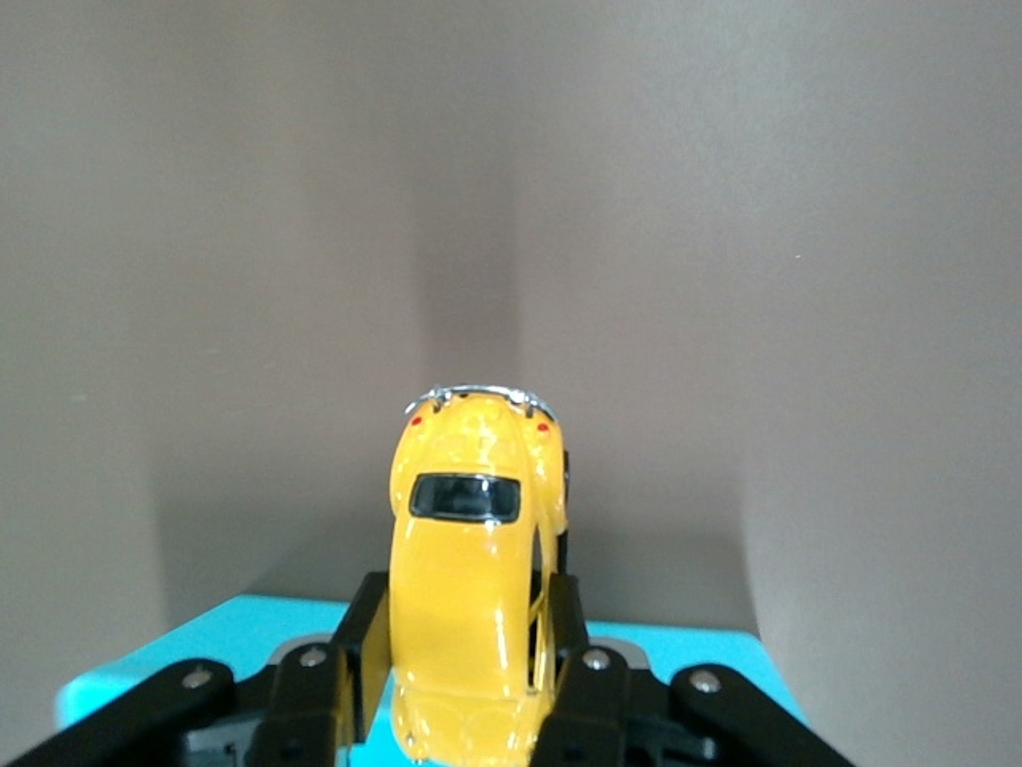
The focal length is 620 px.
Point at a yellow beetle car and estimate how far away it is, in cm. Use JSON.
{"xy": [481, 459], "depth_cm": 15.0}
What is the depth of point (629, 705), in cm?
10.8
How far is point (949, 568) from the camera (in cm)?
29.1
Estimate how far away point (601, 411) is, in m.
0.311
